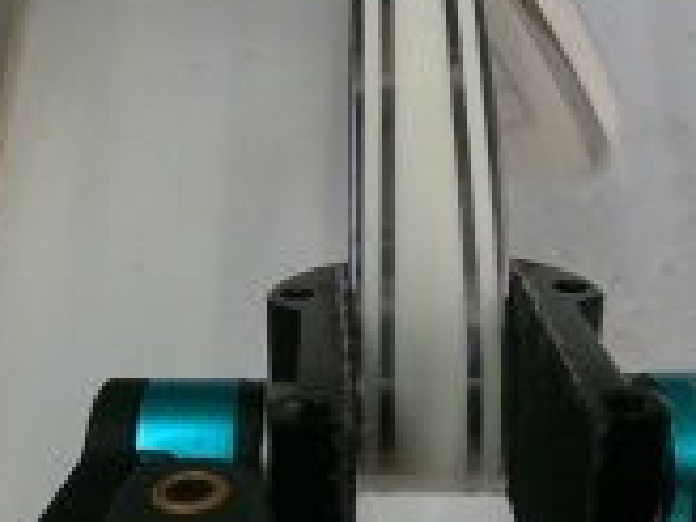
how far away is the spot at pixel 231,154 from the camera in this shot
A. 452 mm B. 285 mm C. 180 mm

B

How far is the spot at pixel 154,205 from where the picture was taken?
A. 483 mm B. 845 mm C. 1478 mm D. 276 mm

D

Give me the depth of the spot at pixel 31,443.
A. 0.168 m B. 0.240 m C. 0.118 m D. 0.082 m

B

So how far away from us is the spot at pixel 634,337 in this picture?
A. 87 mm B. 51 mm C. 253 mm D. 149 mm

C

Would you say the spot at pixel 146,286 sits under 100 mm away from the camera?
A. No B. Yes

A

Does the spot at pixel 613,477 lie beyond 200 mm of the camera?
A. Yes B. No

B

